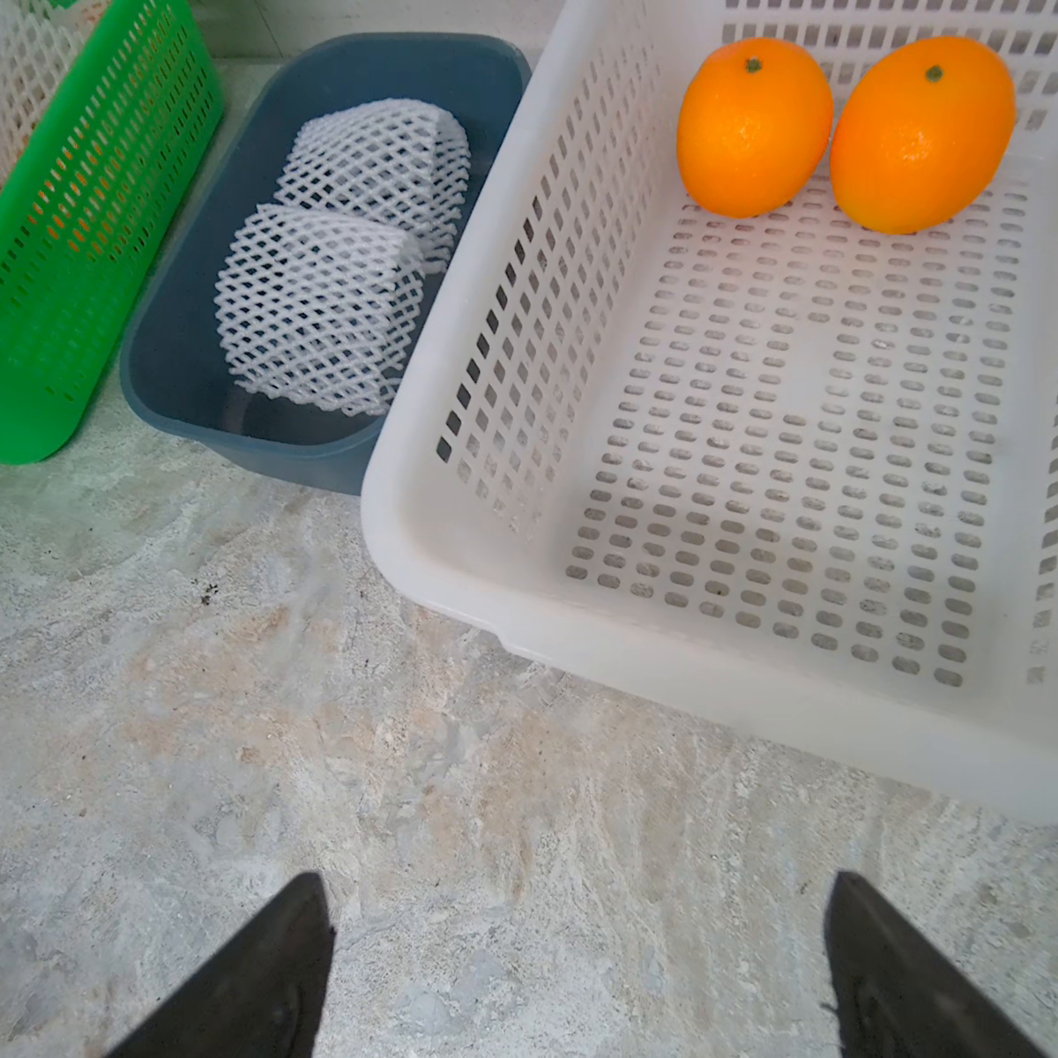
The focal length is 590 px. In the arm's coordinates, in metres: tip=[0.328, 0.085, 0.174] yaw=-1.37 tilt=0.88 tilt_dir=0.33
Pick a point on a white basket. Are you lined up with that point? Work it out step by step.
White basket: pixel (847, 733)
Where the gripper would land if it went straight down: (635, 858)
Gap right in the image ≈ 0.060 m
Gap up in the image ≈ 0.031 m
Image right, in the arm's axes = (cos(yaw), sin(yaw)) = (cos(-1.37), sin(-1.37)) = (0.199, -0.980)
Image up, in the arm's axes = (-sin(yaw), cos(yaw)) = (0.980, 0.199)
Move = gap right · image right + gap up · image up = 0.060 · (0.199, -0.980) + 0.031 · (0.980, 0.199) = (0.042, -0.053) m
Goal = tip + move = (0.328, 0.085) + (0.042, -0.053) = (0.370, 0.032) m
Length of the move = √(0.042² + (-0.053)²) = 0.068 m
Lined up (within 0.02 m)? 0.068 ≥ 0.02, so no
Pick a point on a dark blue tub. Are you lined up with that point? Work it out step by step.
Dark blue tub: pixel (177, 301)
Where the gripper would land if it went straight down: (635, 858)
Gap right in the image ≈ -0.220 m
Gap up in the image ≈ 0.242 m
Image right, in the arm's axes = (cos(yaw), sin(yaw)) = (cos(-1.37), sin(-1.37)) = (0.199, -0.980)
Image up, in the arm's axes = (-sin(yaw), cos(yaw)) = (0.980, 0.199)
Move = gap right · image right + gap up · image up = -0.220 · (0.199, -0.980) + 0.242 · (0.980, 0.199) = (0.193, 0.264) m
Goal = tip + move = (0.328, 0.085) + (0.193, 0.264) = (0.521, 0.349) m
Length of the move = √(0.193² + 0.264²) = 0.327 m
Lined up (within 0.02 m)? 0.327 ≥ 0.02, so no
